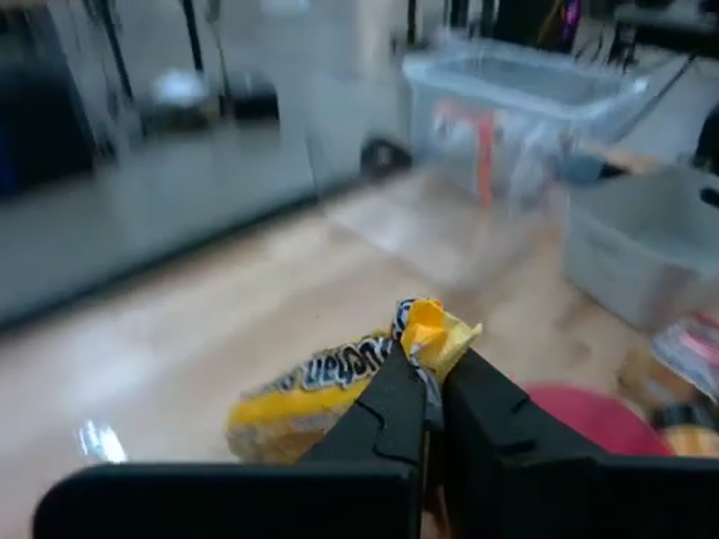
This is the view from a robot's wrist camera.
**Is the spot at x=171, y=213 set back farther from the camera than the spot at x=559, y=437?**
yes

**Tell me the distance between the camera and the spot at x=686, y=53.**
91.3cm

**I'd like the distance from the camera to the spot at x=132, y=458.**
33.2cm

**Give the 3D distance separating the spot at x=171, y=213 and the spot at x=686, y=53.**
199.1cm

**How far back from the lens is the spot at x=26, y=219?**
214.9cm

